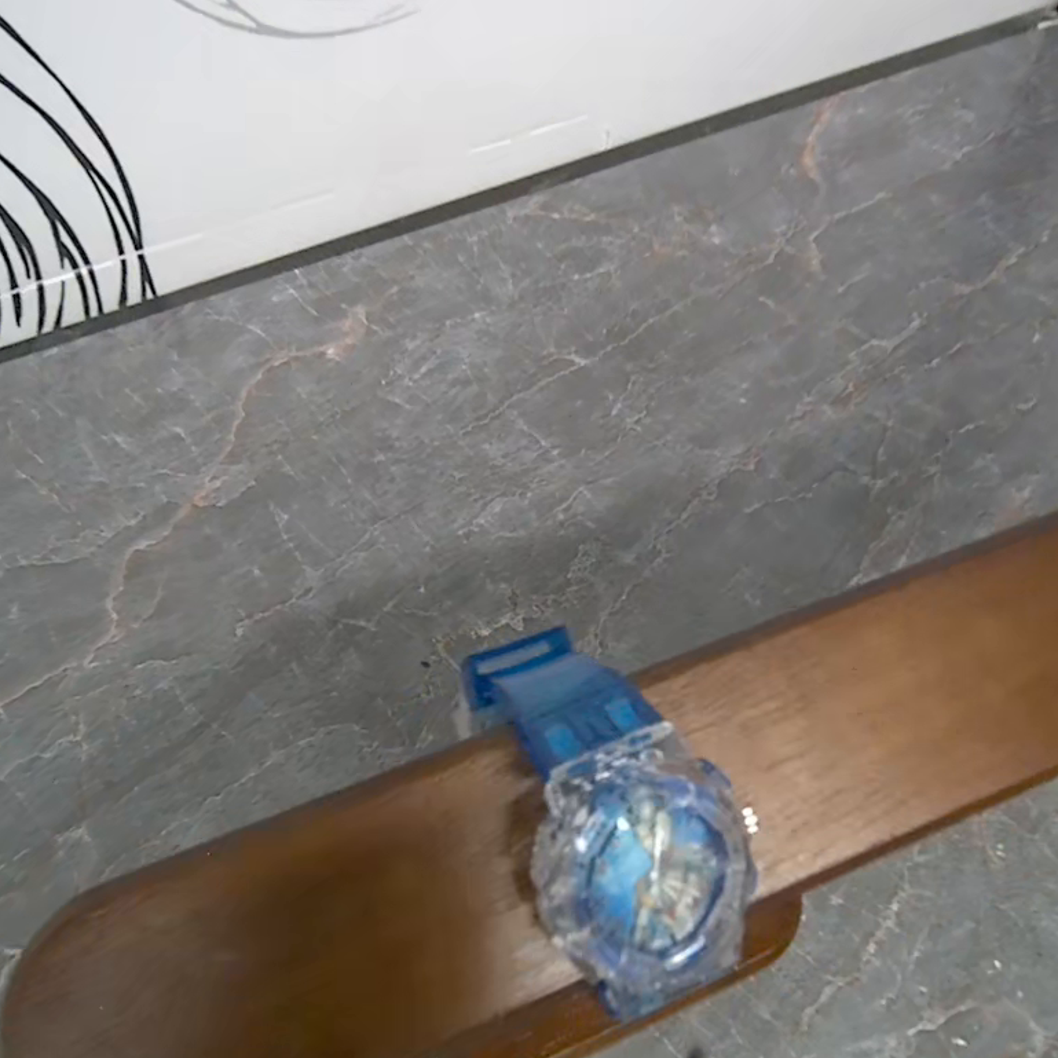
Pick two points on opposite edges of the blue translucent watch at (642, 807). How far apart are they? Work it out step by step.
Real size ≈ 3.4 cm
Edges: (534, 844), (727, 779)
Size in pixels = sqrt((727 - 534)^2 + (844 - 779)^2) = 204 px
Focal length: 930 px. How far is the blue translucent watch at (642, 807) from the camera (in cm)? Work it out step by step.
Distance = focal length * real size / size in pixels = 930 * 3.4 / 204 = 15.5 cm
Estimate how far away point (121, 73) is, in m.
0.411
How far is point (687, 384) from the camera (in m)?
0.426
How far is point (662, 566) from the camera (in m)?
0.378
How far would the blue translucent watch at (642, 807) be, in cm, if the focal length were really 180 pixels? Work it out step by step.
Distance = focal length * real size / size in pixels = 180 * 3.4 / 204 = 3.0 cm
